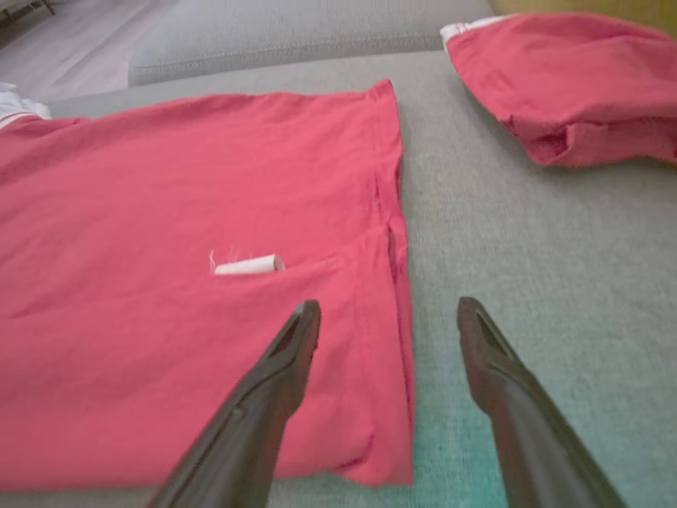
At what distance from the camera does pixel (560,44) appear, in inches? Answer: Approximately 8.4 inches.
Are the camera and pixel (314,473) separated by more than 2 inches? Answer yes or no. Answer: Yes.
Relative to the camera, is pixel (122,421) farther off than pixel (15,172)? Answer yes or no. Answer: No.
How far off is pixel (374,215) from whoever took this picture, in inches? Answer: Depth: 6.8 inches.
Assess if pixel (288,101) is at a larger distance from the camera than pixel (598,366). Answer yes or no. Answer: Yes.
